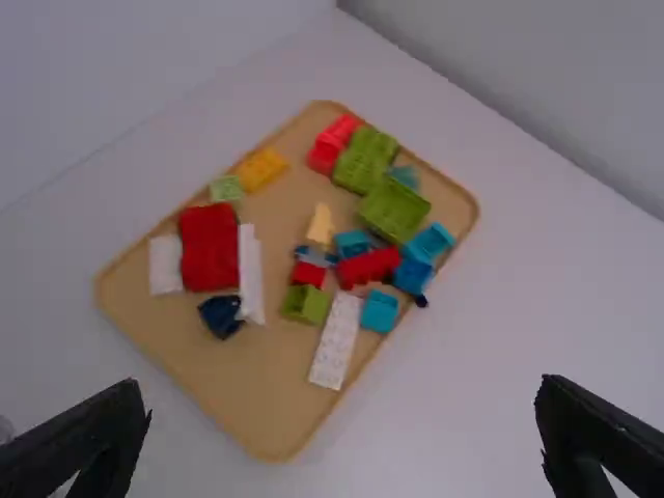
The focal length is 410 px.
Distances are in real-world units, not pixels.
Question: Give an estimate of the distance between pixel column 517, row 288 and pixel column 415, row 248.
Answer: Close to 13.0 centimeters.

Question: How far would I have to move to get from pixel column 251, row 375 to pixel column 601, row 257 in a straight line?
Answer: approx 43.6 centimeters

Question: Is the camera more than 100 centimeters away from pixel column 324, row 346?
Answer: No

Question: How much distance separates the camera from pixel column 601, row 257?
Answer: It's about 49.6 centimeters away.

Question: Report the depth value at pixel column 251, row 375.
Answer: Around 38.7 centimeters.

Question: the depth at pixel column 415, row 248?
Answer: 44.4 centimeters.

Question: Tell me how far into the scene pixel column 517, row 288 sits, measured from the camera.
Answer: Maybe 46.3 centimeters.

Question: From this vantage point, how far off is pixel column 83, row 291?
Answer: Close to 40.6 centimeters.

